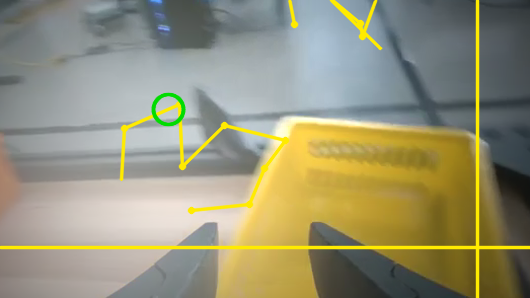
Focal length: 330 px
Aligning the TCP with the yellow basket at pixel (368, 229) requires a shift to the right.
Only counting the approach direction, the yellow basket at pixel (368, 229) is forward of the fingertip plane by 9.4 cm.
